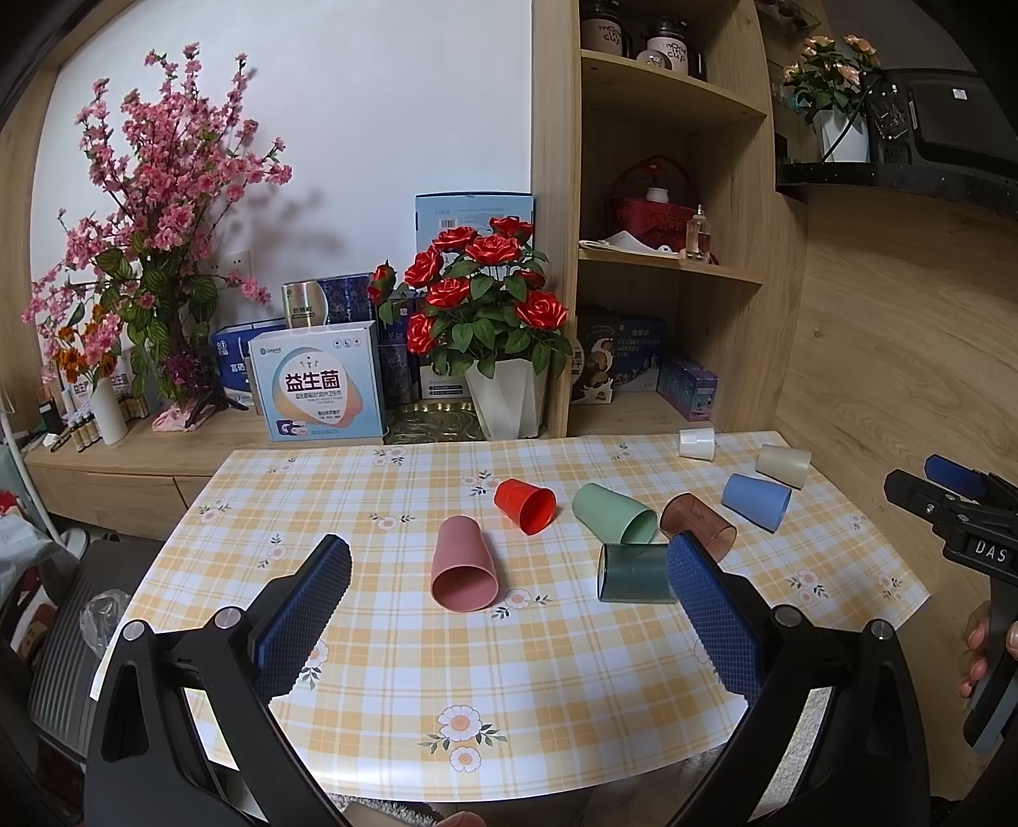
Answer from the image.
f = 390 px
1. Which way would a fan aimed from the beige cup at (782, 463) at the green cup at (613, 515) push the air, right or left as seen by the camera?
left
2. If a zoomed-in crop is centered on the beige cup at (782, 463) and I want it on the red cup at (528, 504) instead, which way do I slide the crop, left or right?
left
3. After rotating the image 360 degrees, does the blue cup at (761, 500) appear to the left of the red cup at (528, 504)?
no
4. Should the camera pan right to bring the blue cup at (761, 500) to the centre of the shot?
yes
